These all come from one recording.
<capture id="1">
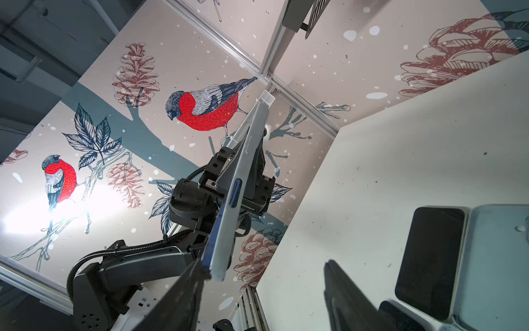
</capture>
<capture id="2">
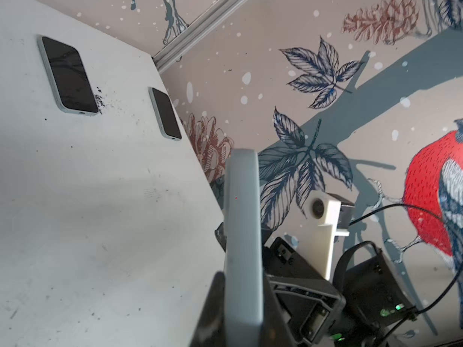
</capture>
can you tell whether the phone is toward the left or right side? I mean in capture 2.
left
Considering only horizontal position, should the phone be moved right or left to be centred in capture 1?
left
